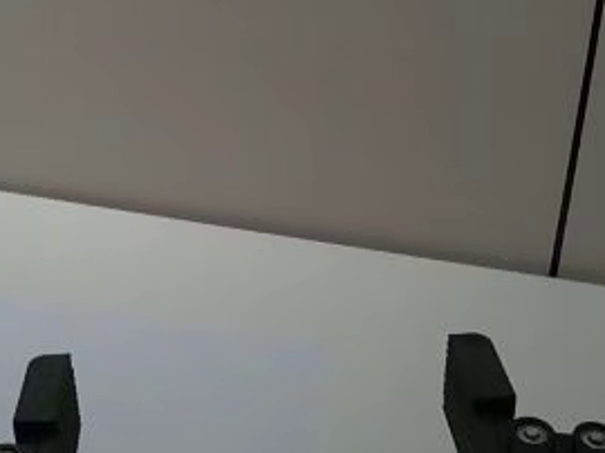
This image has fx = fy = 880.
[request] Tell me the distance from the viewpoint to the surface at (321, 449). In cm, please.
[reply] 39.9
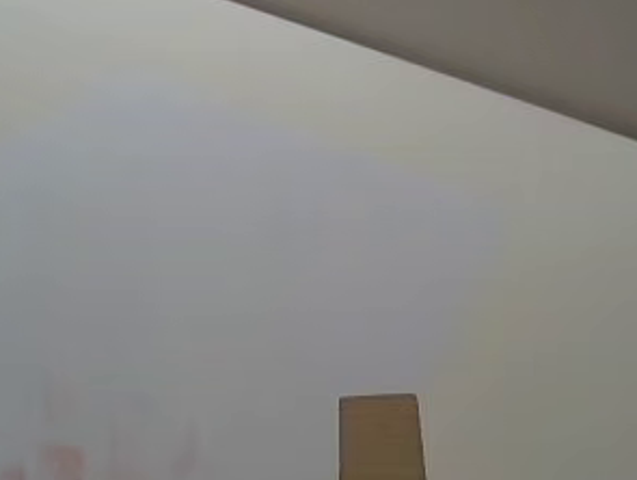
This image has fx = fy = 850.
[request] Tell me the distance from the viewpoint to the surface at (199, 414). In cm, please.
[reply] 26.9
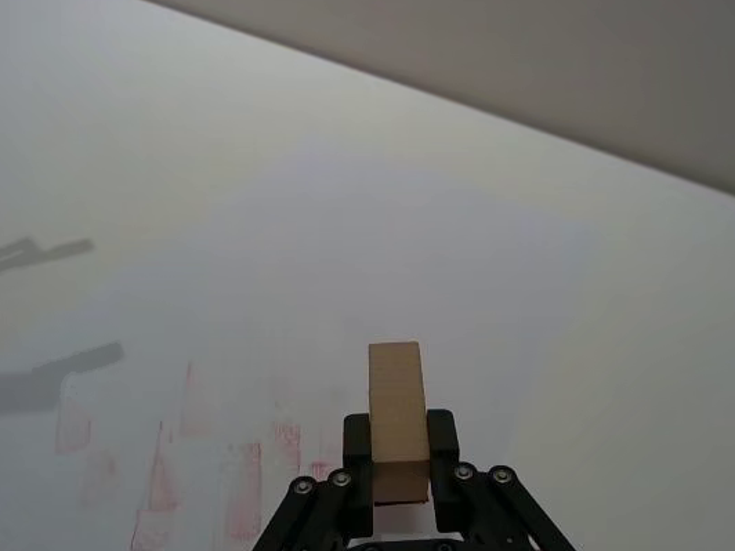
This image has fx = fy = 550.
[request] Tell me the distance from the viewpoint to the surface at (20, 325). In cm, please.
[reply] 25.1
